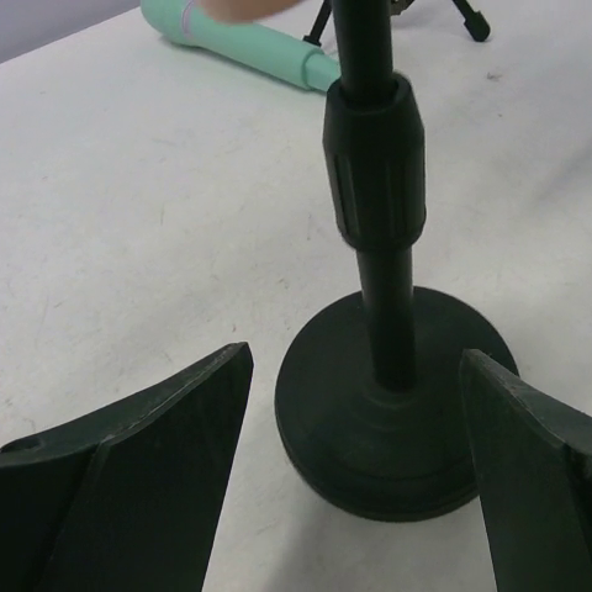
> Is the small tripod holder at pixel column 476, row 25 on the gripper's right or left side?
Easy: right.
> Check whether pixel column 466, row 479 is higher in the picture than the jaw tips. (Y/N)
N.
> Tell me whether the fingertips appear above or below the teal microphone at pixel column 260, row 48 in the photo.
The fingertips appear below the teal microphone at pixel column 260, row 48 in the photo.
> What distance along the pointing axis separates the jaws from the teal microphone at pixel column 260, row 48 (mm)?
It's 315 millimetres.
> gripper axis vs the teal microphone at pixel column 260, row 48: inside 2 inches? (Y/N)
N
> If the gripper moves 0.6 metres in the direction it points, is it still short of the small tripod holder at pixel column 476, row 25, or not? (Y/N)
N
